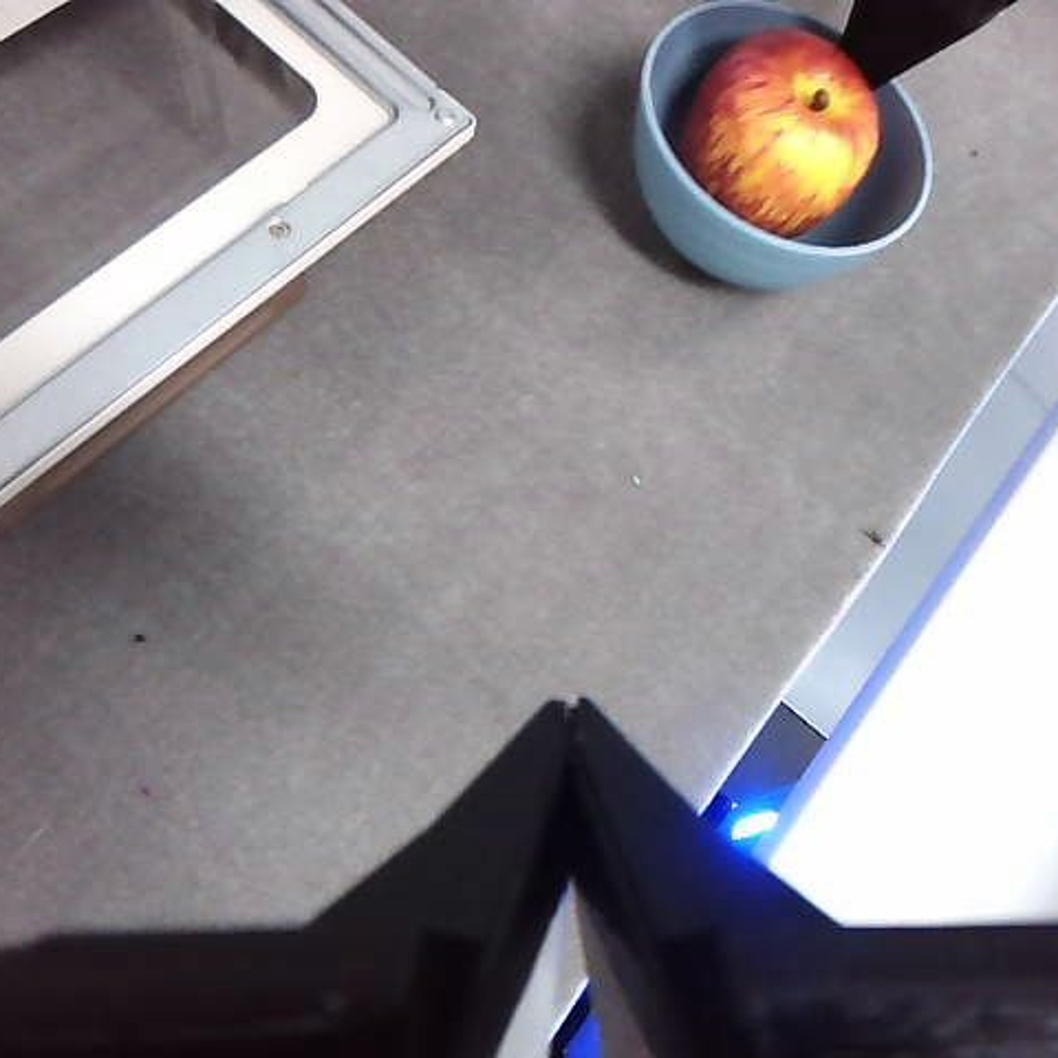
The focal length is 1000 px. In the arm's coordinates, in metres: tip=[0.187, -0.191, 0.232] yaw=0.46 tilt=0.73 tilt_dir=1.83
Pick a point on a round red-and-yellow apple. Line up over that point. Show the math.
Round red-and-yellow apple: at (779, 142)
Spot straight below the gripper: (450, 855)
Error right in the image ≈ 0.105 m
Error up in the image ≈ 0.244 m
Image right, in the arm's axes = (cos(yaw), sin(yaw)) = (cos(0.46), sin(0.46)) = (0.896, 0.444)
Image up, in the arm's axes = (-sin(yaw), cos(yaw)) = (-0.444, 0.896)
Move = error right × image right + error up × image up = 0.105 × (0.896, 0.444) + 0.244 × (-0.444, 0.896) = (-0.014, 0.265) m
New position = tip + move = (0.187, -0.191) + (-0.014, 0.265) = (0.173, 0.074) m
Length of the move = √((-0.014)² + 0.265²) = 0.265 m
Already lined up (within 0.02 m)? 0.265 ≥ 0.02, so no
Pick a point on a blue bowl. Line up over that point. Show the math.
Blue bowl: at (730, 247)
Spot straight below the gripper: (450, 855)
Error right in the image ≈ 0.096 m
Error up in the image ≈ 0.218 m
Image right, in the arm's axes = (cos(yaw), sin(yaw)) = (cos(0.46), sin(0.46)) = (0.896, 0.444)
Image up, in the arm's axes = (-sin(yaw), cos(yaw)) = (-0.444, 0.896)
Move = error right × image right + error up × image up = 0.096 × (0.896, 0.444) + 0.218 × (-0.444, 0.896) = (-0.011, 0.238) m
New position = tip + move = (0.187, -0.191) + (-0.011, 0.238) = (0.176, 0.047) m
Length of the move = √((-0.011)² + 0.238²) = 0.238 m
Already lined up (within 0.02 m)? 0.238 ≥ 0.02, so no
